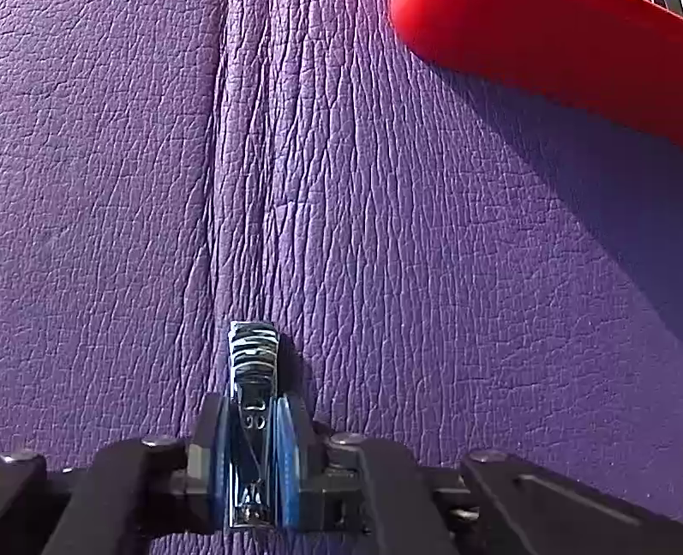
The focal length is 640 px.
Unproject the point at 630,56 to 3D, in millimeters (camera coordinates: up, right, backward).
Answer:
(63, 86, -168)

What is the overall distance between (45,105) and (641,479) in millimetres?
230

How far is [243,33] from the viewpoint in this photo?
0.620ft

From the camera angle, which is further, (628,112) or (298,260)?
(628,112)

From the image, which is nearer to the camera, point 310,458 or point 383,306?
point 310,458

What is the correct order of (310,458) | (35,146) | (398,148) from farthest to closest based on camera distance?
1. (398,148)
2. (35,146)
3. (310,458)

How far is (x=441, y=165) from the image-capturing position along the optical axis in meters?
0.20

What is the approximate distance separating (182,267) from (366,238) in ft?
0.17

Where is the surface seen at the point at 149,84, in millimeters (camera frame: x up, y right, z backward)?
(58, -56, -181)

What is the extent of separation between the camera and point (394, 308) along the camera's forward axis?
0.616ft

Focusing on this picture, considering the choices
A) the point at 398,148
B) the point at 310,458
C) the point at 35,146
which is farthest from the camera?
the point at 398,148

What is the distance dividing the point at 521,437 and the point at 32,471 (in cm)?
14.8

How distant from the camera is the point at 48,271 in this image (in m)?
0.17

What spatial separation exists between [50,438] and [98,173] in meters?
0.08

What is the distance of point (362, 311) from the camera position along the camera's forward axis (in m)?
0.18

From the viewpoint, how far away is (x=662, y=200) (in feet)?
0.71

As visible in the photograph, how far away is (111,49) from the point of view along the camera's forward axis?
0.18 meters

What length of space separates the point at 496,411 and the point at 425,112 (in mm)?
95

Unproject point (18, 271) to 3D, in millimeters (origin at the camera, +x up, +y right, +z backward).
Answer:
(1, -90, -166)

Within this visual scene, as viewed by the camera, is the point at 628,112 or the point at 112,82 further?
the point at 628,112

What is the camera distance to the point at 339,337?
0.18m

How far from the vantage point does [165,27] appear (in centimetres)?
18.4

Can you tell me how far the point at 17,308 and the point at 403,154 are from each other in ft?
0.40
